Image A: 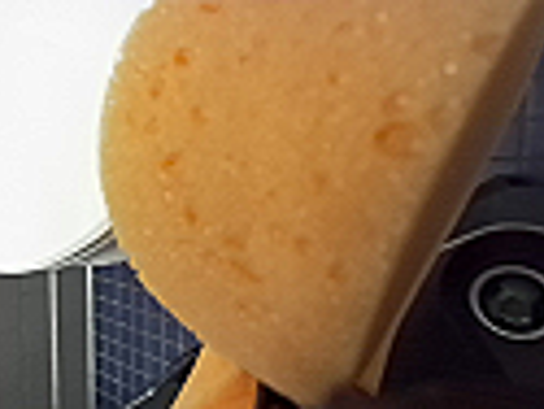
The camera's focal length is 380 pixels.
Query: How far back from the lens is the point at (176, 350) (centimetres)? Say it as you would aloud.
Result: eighty-three centimetres
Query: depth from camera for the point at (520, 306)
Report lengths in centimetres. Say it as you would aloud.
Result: thirty centimetres
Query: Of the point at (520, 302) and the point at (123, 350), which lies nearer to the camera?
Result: the point at (520, 302)
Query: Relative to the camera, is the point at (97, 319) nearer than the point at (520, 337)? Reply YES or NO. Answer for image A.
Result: NO
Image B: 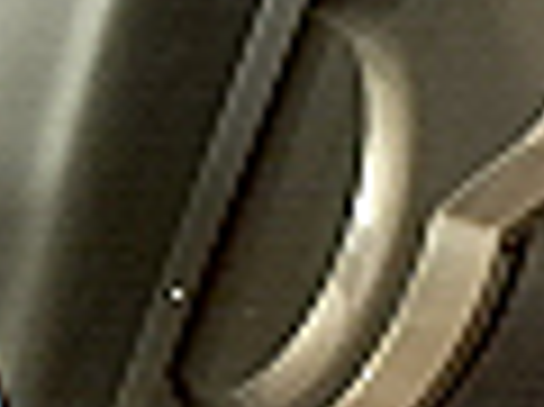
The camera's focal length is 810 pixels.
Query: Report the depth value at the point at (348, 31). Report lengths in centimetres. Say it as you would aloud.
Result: nineteen centimetres
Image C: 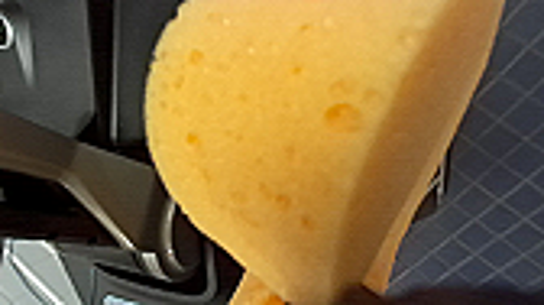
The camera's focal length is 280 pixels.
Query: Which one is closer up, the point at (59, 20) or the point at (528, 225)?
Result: the point at (59, 20)
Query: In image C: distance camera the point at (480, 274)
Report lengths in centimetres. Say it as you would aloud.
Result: fifty-eight centimetres
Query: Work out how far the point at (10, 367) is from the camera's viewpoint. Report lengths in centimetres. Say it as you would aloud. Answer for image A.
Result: eighty-two centimetres
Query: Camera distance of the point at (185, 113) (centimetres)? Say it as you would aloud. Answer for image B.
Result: twenty-one centimetres
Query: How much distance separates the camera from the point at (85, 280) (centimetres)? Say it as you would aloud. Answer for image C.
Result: forty-four centimetres
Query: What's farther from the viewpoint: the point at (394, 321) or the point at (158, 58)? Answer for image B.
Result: the point at (158, 58)
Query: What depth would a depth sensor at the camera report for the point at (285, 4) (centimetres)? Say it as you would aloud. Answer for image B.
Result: twenty centimetres
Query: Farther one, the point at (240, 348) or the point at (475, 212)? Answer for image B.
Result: the point at (240, 348)
